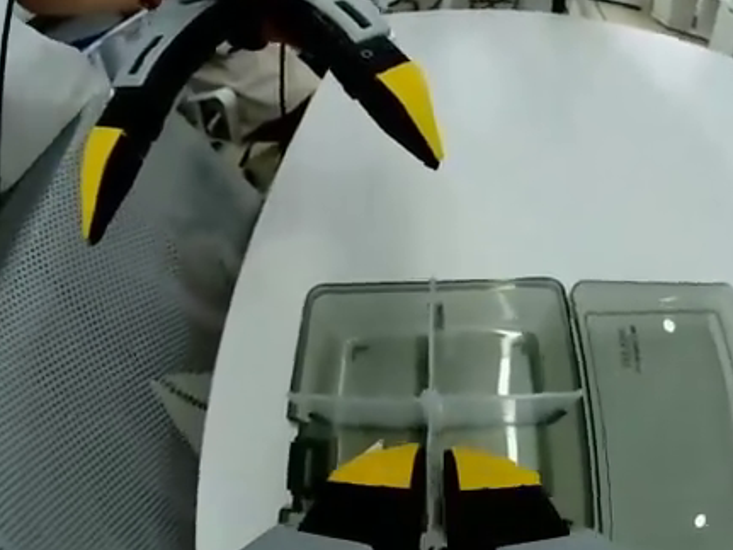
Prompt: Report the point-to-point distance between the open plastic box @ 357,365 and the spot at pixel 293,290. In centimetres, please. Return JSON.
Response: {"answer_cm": 7.0}

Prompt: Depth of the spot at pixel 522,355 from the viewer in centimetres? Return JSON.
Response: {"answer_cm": 17.0}

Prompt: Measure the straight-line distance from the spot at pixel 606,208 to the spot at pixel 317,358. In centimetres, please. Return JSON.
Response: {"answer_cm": 21.6}

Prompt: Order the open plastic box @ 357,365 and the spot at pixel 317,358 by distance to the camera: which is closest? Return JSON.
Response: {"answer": "spot at pixel 317,358"}

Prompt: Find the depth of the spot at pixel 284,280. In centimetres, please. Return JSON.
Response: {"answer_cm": 23.6}

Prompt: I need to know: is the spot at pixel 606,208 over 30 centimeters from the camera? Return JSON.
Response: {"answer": false}

